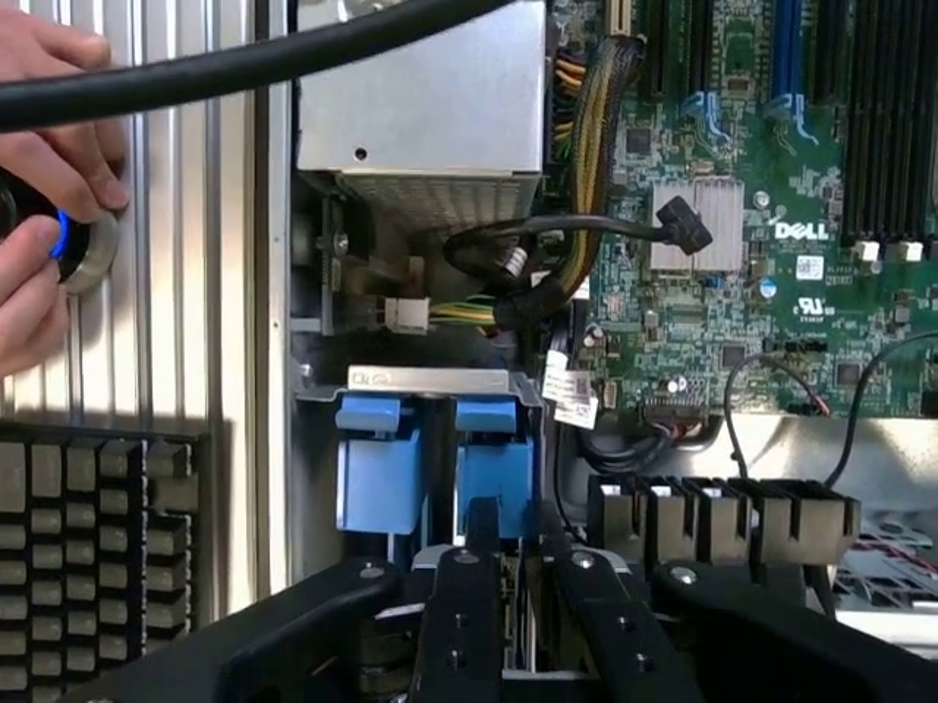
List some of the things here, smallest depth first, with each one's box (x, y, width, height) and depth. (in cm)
1. silver heatsink: [298, 0, 247, 233], 14.4 cm
2. black power connector cable: [444, 196, 268, 135], 22.9 cm
3. black memory slot: [813, 0, 36, 104], 27.4 cm
4. black memory slot: [645, 0, 26, 98], 27.4 cm
5. black memory slot: [687, 0, 28, 95], 27.4 cm
6. silver heatsink: [649, 179, 96, 93], 27.6 cm
7. black memory slot: [841, 0, 41, 246], 27.8 cm
8. green motherboard: [579, 0, 359, 417], 28.7 cm

